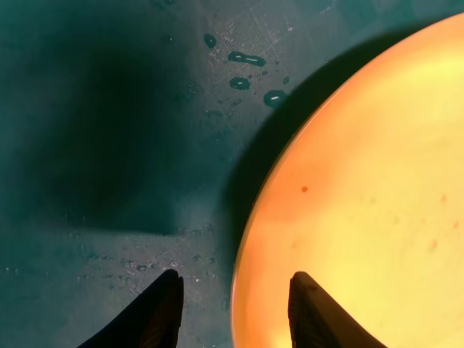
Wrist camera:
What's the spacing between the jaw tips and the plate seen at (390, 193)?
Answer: ~74 mm
